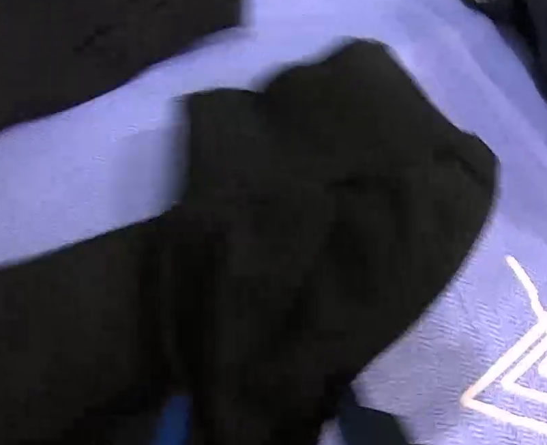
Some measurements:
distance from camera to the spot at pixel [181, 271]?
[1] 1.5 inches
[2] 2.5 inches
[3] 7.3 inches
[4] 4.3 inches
4
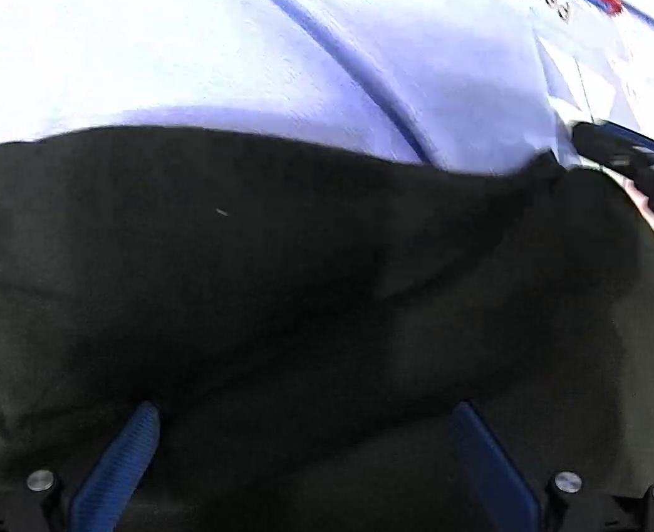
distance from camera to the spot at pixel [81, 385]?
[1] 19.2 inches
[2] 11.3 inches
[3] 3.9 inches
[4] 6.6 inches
3
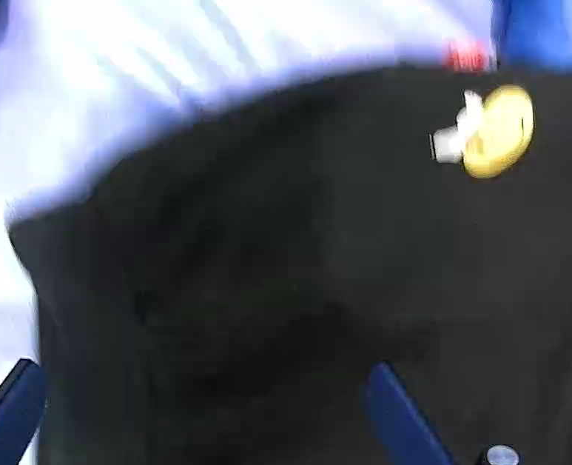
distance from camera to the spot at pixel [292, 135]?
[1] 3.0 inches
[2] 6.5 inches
2
